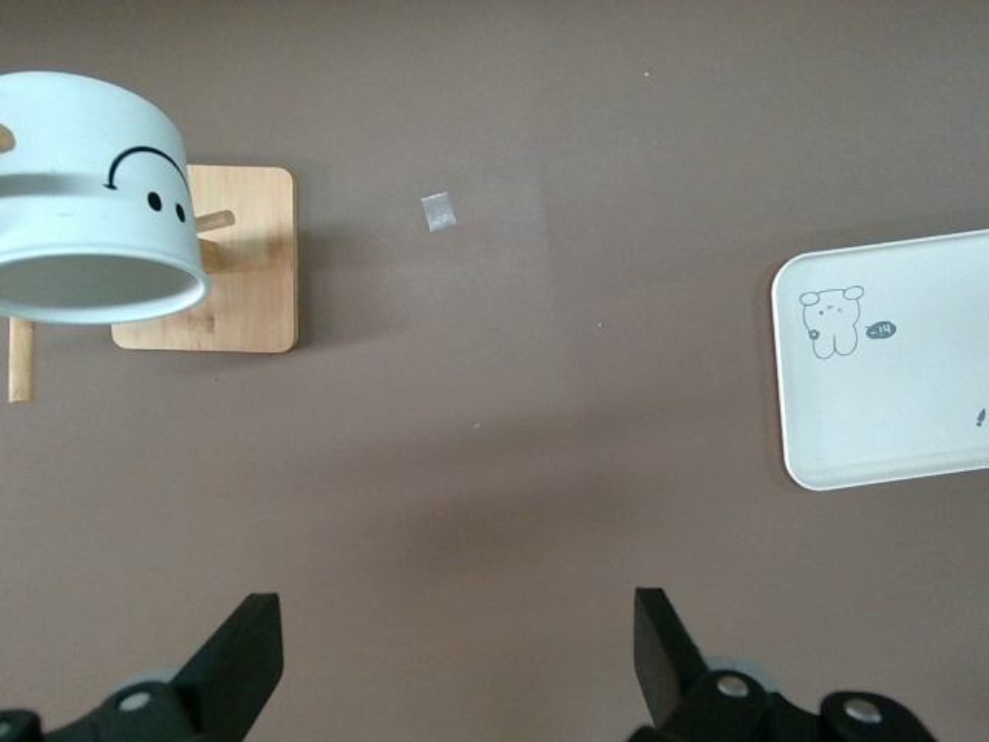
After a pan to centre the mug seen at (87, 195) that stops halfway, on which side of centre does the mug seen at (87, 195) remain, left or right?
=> left
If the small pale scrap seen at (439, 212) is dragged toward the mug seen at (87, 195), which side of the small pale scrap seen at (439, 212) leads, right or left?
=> left
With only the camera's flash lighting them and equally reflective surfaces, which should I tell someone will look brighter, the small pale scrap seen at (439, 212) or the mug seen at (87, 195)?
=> the mug
